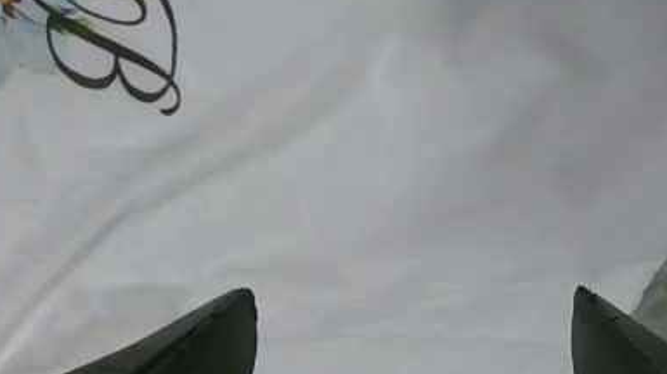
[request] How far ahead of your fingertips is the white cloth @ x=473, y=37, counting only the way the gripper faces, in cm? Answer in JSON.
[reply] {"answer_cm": 9.7}
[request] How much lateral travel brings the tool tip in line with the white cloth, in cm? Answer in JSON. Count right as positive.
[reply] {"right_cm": 1.6}
